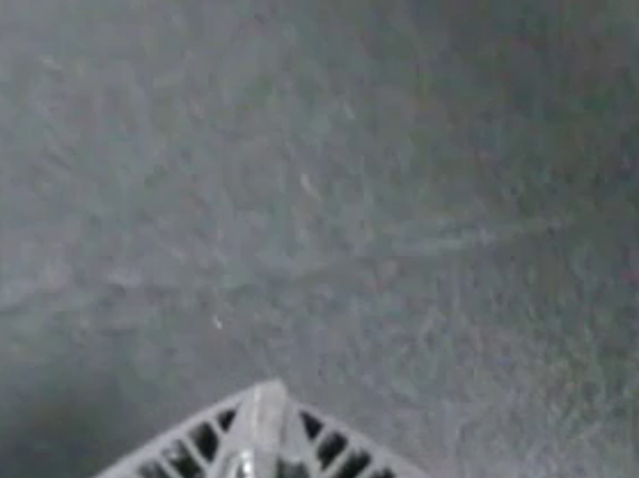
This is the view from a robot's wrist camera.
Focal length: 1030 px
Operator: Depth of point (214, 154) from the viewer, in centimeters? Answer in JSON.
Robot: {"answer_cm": 21.6}
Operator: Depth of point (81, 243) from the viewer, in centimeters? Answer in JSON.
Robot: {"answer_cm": 21.1}
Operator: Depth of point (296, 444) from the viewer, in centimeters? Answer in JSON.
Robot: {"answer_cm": 12.0}
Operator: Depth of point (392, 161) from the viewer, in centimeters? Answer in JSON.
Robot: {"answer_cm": 20.9}
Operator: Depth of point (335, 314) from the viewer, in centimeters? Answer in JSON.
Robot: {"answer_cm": 19.5}
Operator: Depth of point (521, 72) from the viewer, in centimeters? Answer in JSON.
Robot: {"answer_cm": 21.4}
